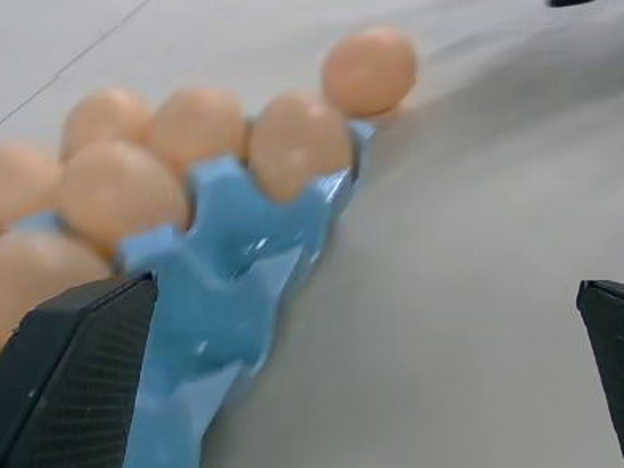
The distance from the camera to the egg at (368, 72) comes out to 12 in.
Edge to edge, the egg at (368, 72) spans 2 in.
